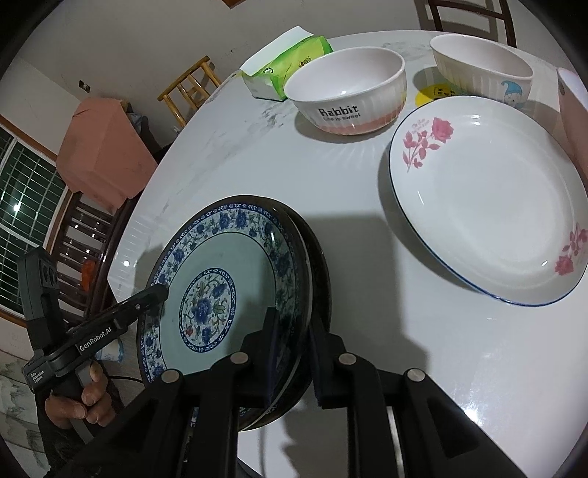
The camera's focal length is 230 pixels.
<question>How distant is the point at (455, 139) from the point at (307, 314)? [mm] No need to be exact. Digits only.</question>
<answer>179</answer>
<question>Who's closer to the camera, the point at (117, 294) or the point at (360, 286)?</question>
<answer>point at (360, 286)</answer>
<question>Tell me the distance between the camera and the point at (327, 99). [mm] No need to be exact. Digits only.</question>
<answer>135</answer>
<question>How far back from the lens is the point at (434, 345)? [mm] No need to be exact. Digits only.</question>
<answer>105</answer>
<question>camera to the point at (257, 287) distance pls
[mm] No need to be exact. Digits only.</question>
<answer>161</answer>
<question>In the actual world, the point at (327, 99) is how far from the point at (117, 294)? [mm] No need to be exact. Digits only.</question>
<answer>466</answer>
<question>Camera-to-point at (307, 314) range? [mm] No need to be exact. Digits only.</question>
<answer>112</answer>
